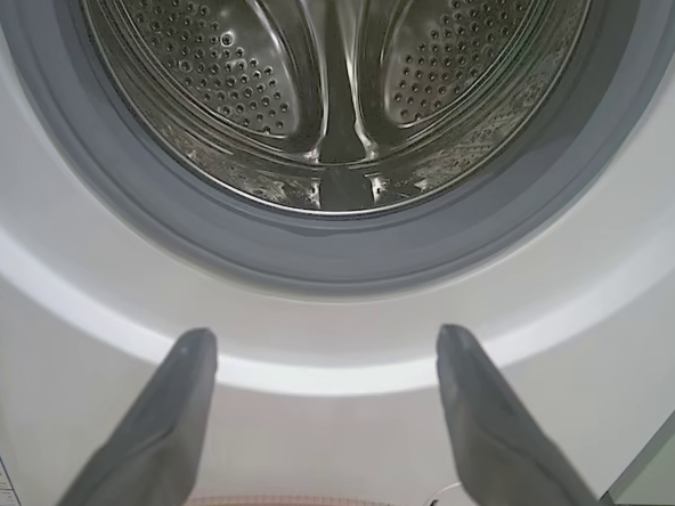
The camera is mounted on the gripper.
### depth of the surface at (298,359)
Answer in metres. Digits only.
0.411

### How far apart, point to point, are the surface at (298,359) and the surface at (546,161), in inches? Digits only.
8.5

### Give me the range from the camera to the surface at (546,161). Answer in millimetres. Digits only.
336

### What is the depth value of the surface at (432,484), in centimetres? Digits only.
48.4

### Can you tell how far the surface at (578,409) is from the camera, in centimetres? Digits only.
42.9

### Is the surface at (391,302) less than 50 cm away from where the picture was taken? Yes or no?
Yes

